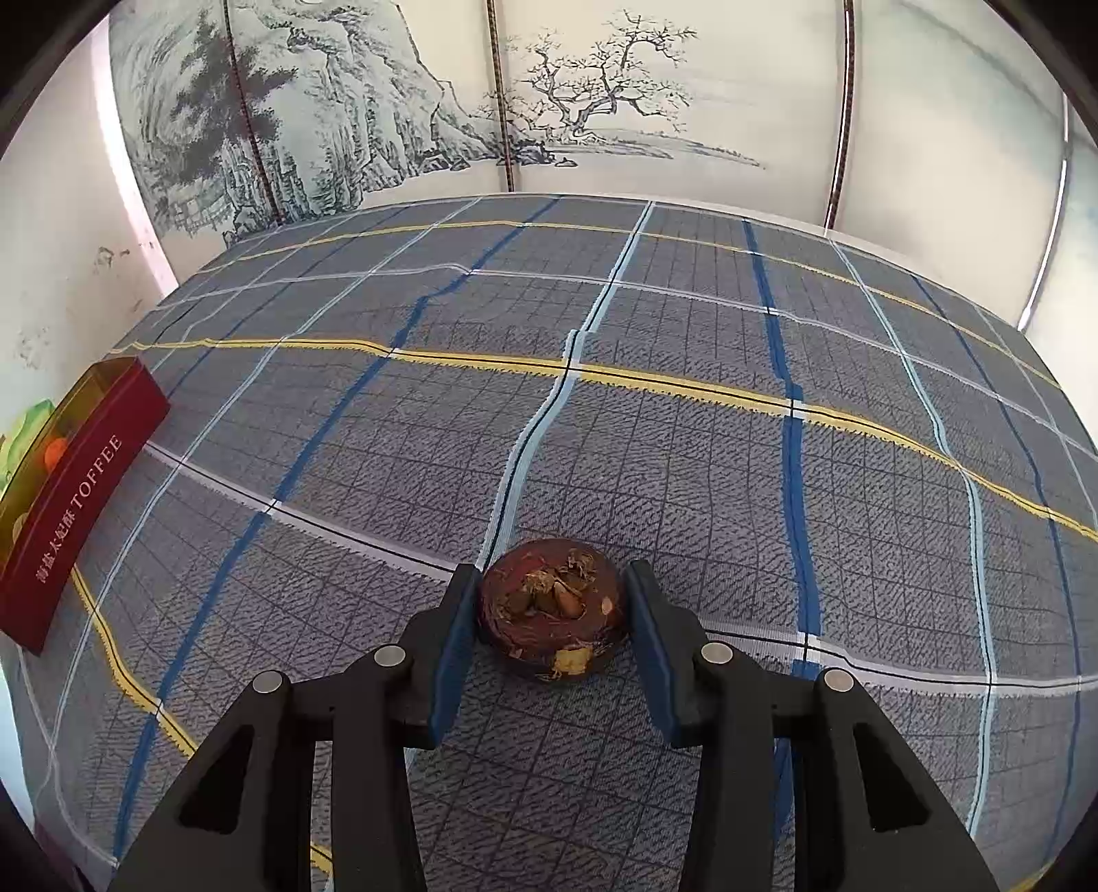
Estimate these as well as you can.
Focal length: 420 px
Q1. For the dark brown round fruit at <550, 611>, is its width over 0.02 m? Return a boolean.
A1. true

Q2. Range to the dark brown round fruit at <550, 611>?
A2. 0.103 m

